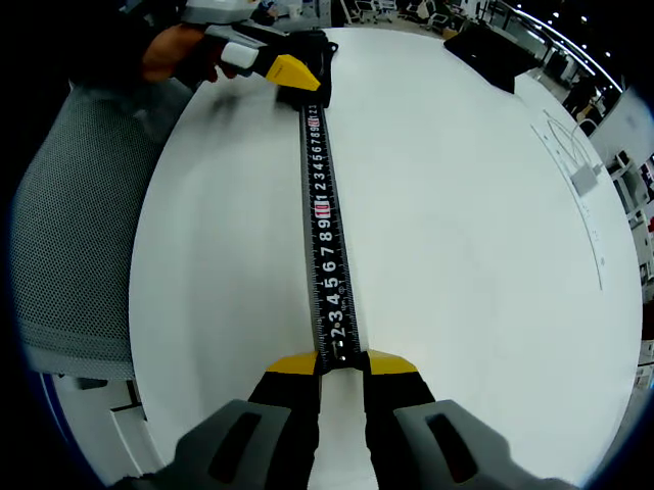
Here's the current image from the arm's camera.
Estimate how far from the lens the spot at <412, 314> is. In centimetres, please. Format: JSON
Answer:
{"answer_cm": 13.1}
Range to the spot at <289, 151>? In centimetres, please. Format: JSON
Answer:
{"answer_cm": 17.6}
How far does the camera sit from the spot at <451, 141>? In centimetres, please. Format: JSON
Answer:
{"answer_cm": 18.1}
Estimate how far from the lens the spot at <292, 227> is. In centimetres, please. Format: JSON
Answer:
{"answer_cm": 15.2}
